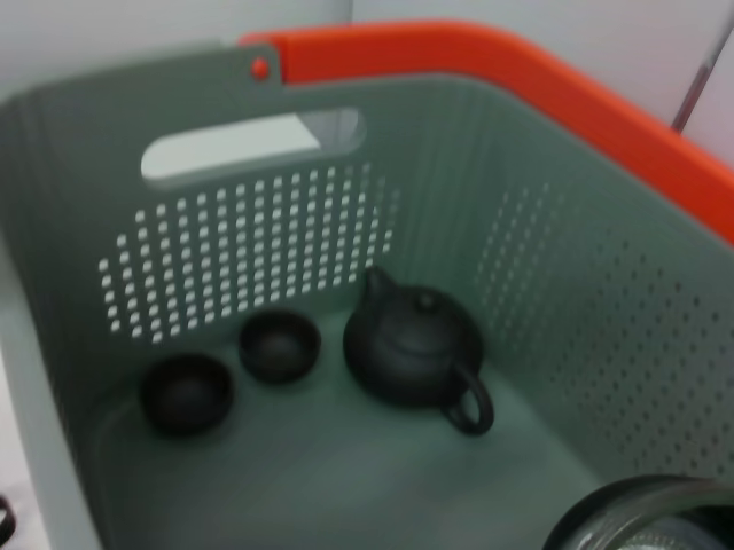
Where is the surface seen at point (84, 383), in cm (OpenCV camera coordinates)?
(-14.3, 5.2, 34.7)

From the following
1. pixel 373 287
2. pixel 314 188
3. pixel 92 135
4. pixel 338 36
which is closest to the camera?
pixel 92 135

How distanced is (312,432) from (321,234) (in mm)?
109

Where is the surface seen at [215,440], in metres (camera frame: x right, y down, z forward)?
(-0.084, 0.085, 0.367)

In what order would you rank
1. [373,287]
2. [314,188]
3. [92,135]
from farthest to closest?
[373,287]
[314,188]
[92,135]

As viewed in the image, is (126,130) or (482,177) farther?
(482,177)

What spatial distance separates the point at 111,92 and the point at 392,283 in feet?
0.67

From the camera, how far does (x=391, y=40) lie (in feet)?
1.09

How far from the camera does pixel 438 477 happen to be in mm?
369

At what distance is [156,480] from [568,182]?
251 mm

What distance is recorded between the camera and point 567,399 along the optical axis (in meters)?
0.39

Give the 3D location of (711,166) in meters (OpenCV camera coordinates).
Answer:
(0.137, -0.046, 0.285)

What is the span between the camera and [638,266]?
1.062ft

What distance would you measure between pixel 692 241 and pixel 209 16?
483mm

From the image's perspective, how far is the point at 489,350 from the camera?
43.3 centimetres

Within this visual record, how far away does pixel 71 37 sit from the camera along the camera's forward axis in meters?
0.59

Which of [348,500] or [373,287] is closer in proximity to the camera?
[348,500]

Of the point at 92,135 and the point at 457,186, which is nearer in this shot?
the point at 92,135

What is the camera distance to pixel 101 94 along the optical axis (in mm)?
269

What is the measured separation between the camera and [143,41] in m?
0.61

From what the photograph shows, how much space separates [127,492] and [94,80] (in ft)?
0.64

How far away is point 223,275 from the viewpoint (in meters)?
0.37

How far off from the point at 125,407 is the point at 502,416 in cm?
20.9
